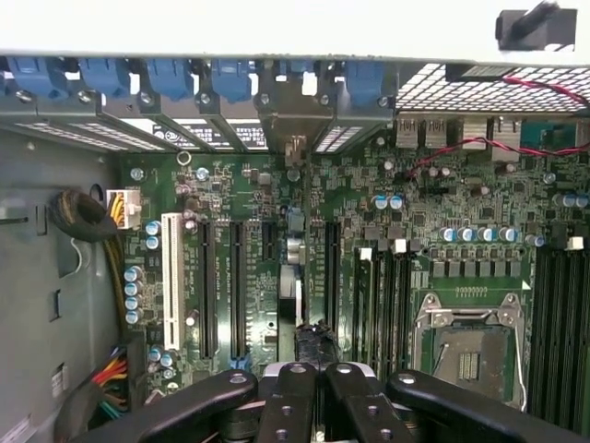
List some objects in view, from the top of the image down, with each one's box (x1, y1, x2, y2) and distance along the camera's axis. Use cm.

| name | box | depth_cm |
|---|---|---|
| blue plastic latch | [7, 57, 69, 100] | 10.9 |
| blue plastic latch | [78, 58, 130, 99] | 11.0 |
| blue plastic latch | [146, 59, 194, 102] | 11.1 |
| blue plastic latch | [212, 60, 252, 103] | 11.1 |
| blue plastic latch | [279, 60, 313, 76] | 11.6 |
| blue plastic latch | [345, 61, 384, 106] | 11.3 |
| green motherboard | [121, 133, 590, 410] | 24.0 |
| black cable bundle | [49, 189, 118, 243] | 17.2 |
| multicolored wire bundle | [108, 193, 124, 226] | 20.7 |
| white expansion slot | [161, 213, 185, 350] | 22.2 |
| black memory slot | [229, 222, 247, 359] | 23.8 |
| black memory slot | [195, 222, 218, 358] | 23.6 |
| black memory slot | [324, 222, 341, 337] | 22.9 |
| black memory slot | [261, 222, 277, 261] | 23.2 |
| black memory slot | [571, 252, 590, 433] | 24.6 |
| black memory slot | [394, 255, 412, 370] | 24.2 |
| blue plastic latch | [230, 353, 253, 372] | 23.9 |
| multicolored wire bundle | [92, 356, 127, 420] | 20.8 |

